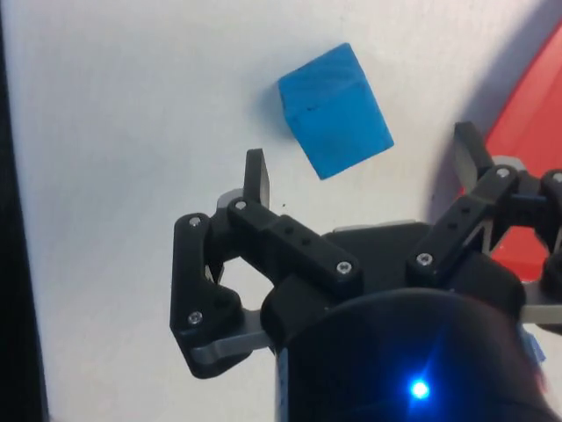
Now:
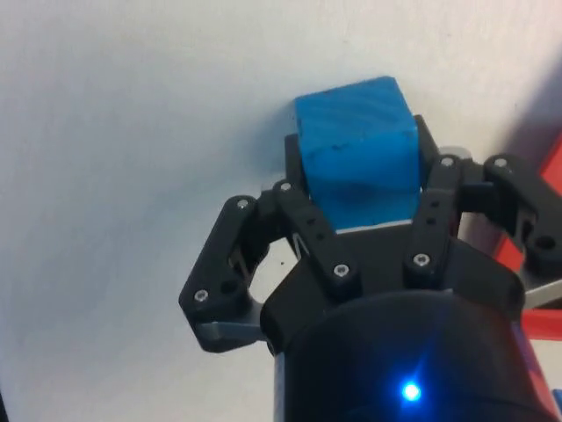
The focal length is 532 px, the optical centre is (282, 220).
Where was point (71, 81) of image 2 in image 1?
[124, 42]
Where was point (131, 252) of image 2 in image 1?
[160, 190]
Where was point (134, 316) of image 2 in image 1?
[158, 248]
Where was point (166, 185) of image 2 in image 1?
[193, 133]
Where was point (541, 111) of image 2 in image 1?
[495, 80]
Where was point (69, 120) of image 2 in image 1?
[120, 74]
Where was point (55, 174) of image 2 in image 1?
[104, 120]
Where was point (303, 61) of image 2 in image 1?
[308, 33]
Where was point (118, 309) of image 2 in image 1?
[145, 241]
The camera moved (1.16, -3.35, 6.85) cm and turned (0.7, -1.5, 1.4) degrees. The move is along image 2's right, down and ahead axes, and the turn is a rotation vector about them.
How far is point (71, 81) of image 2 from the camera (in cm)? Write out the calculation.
In image 1: (124, 42)
Lens distortion: small
Corrected for the turn = (124, 42) rotated by (-0.7, 1.5, -1.4) degrees = (135, 54)
Parallax in x = 135 - 71 = 64 px
Pixels from centre = 135 - 282 = -147 px
Depth = (focal length · move right - pixels from centre · move ahead) / parallax = (532 · 1.16 - (-147) · 6.85) / 64 = (617.12 - (-1006.95)) / 64 = 1624.07 / 64 = 25.4 cm
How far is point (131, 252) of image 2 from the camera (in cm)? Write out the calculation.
In image 1: (160, 190)
Lens distortion: small
Corrected for the turn = (160, 190) rotated by (-0.7, 1.5, -1.4) degrees = (174, 199)
Parallax in y = 199 - 252 = -53 px
Pixels from centre = 199 - 220 = -21 px
Depth = (focal length · move down - pixels from centre · move ahead) / parallax = (532 · (-3.35) - (-21) · 6.85) / (-53) = (-1782.2 - (-143.85)) / (-53) = -1638.35 / (-53) = 30.9 cm
